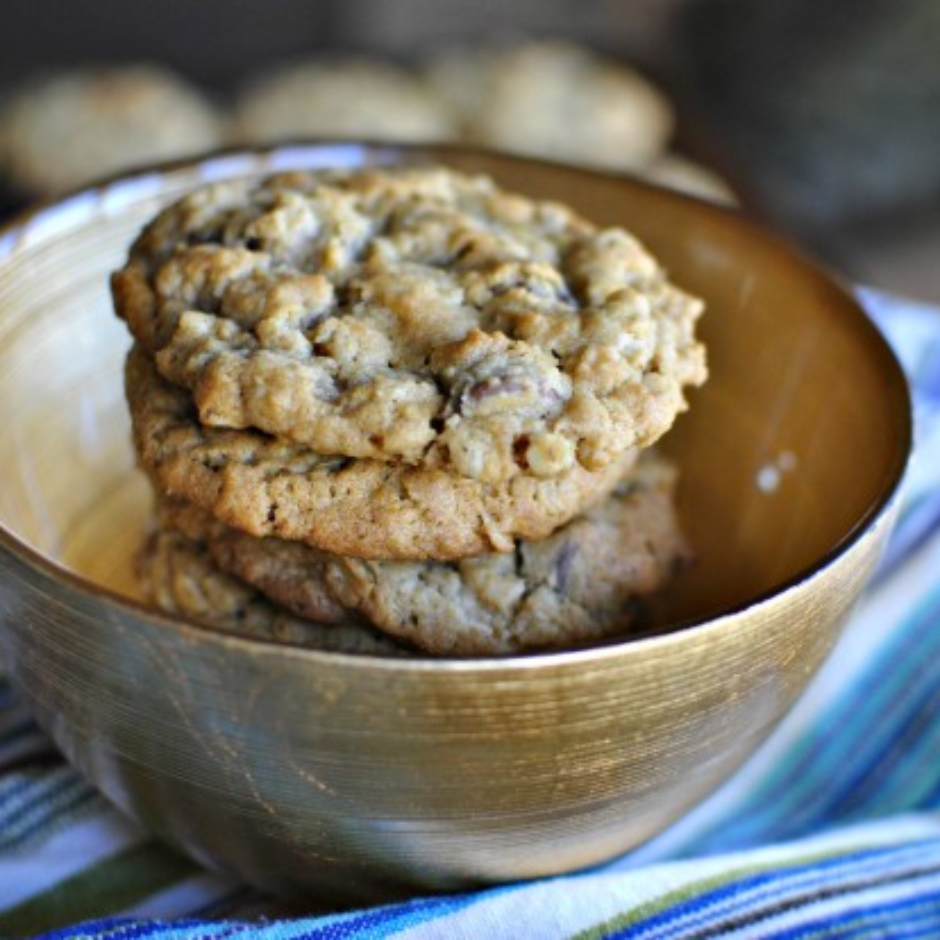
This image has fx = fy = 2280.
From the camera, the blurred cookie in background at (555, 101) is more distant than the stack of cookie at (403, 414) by 15.5 inches.
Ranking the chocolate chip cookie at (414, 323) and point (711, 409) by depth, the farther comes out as point (711, 409).
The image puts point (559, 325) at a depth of 12.3 inches.
